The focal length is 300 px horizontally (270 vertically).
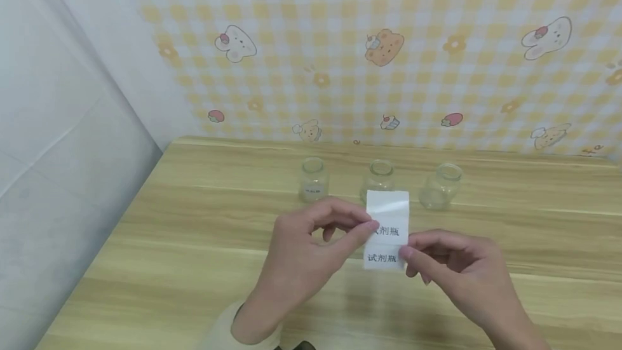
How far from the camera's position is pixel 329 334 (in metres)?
0.426

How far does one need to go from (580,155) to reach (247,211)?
71.6 cm

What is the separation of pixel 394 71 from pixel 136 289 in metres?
0.602

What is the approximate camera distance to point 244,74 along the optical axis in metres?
0.568

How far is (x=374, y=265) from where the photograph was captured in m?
0.298

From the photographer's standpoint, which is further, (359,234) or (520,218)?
(520,218)

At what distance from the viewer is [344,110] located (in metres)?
0.613

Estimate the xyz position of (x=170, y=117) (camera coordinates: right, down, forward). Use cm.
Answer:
(-31.4, -14.1, 66.6)

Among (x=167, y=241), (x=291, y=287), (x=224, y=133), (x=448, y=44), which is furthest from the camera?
(x=224, y=133)

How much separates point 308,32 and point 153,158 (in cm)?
47.9

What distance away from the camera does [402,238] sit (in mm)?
289

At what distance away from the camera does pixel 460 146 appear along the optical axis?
649 mm

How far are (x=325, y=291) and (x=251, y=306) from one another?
0.717ft

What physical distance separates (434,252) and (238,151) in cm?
51.5

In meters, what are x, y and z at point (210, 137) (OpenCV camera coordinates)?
(-0.242, -0.099, 0.717)

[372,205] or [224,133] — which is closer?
[372,205]

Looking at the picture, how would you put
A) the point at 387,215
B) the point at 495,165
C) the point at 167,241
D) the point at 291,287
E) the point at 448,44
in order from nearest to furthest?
the point at 291,287 < the point at 387,215 < the point at 448,44 < the point at 167,241 < the point at 495,165

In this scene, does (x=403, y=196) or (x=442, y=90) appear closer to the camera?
(x=403, y=196)

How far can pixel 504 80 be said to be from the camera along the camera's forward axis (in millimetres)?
514

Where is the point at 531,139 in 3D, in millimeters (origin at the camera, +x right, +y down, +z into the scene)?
(466, -82, 612)

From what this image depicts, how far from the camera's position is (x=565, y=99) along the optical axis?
1.744 feet

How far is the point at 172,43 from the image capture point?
0.533 meters

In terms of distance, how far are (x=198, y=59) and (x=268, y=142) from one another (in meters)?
0.242
